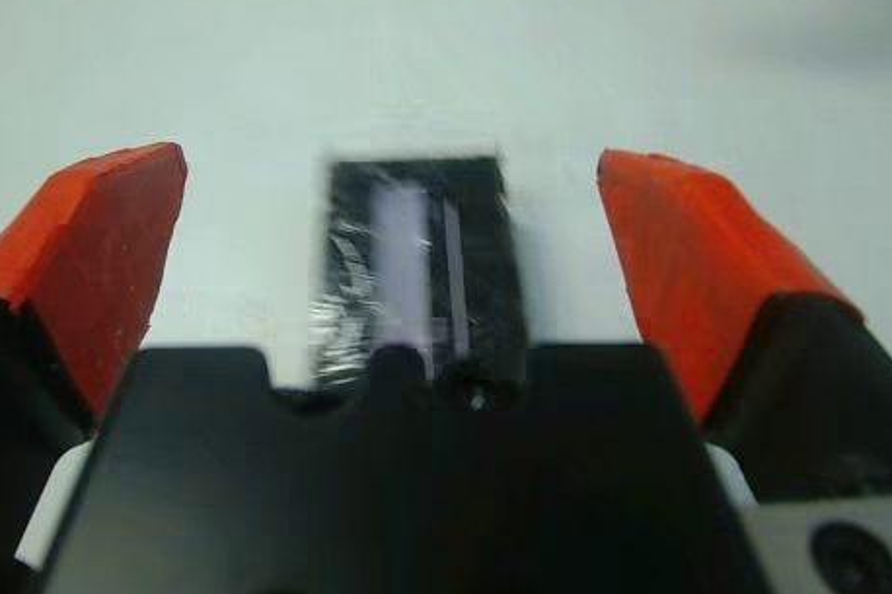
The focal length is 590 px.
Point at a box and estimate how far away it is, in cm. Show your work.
Pixel: (417, 258)
Endpoints: (322, 276), (517, 276)
Apparent size = 517 − 322 = 195 px
True size ≈ 5.6 cm
Distance from the camera = focal length × true size / apparent size = 590 × 5.6 / 195 = 16.9 cm
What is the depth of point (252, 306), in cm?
18.7
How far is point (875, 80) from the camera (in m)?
0.237
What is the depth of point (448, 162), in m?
0.192
